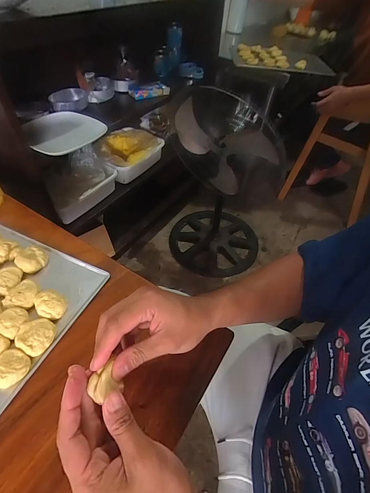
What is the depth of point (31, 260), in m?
0.455
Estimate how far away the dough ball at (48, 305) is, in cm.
41.1
